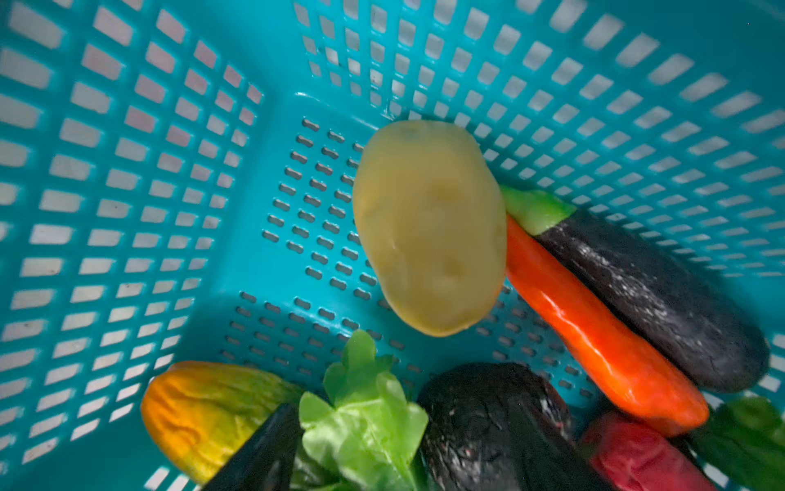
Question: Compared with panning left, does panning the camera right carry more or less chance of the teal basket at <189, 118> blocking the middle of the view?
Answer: Less.

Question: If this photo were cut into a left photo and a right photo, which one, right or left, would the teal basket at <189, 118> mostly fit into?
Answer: Left.

